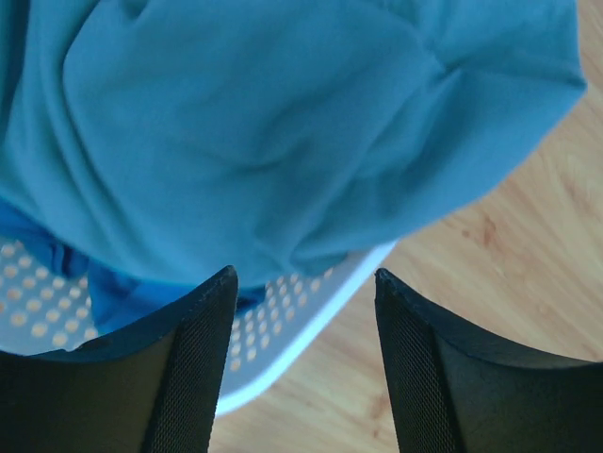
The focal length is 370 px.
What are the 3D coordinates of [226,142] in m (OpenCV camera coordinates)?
(-0.038, -0.040, 0.170)

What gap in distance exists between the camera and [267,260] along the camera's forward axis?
0.637 ft

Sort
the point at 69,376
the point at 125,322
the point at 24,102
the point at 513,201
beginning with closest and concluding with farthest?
the point at 69,376
the point at 24,102
the point at 125,322
the point at 513,201

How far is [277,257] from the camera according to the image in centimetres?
18.9

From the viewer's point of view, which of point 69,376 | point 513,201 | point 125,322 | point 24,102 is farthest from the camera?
point 513,201

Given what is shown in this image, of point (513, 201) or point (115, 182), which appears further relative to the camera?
point (513, 201)

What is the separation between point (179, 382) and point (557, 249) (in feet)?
1.12

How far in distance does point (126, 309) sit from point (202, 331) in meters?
0.15

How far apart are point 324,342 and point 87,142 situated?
0.740 feet

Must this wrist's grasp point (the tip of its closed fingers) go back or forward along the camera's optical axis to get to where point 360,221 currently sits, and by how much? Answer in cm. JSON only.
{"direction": "forward", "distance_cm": 3.1}

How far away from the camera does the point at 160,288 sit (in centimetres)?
22.8

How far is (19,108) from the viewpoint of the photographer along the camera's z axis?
0.16 metres

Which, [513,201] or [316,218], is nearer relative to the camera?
[316,218]

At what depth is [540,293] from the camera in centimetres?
32.7

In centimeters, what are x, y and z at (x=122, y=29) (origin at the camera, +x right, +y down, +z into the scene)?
(-7.7, -8.3, 15.1)

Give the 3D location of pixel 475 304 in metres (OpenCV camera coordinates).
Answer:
(0.146, 0.065, 0.319)

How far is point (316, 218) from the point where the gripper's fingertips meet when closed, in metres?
0.04

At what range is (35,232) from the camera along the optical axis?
0.21 m

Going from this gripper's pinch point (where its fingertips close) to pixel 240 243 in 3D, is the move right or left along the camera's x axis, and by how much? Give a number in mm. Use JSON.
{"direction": "left", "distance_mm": 33}

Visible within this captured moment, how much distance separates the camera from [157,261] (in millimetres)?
186

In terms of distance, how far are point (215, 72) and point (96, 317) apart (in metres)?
0.16

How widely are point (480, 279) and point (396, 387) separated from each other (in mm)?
235

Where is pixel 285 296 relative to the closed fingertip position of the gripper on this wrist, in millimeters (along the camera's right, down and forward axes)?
(-12, 21, 78)

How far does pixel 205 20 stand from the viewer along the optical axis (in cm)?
15.4

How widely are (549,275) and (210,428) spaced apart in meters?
0.33

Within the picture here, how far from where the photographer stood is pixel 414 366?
94 millimetres

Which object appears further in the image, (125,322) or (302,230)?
(125,322)
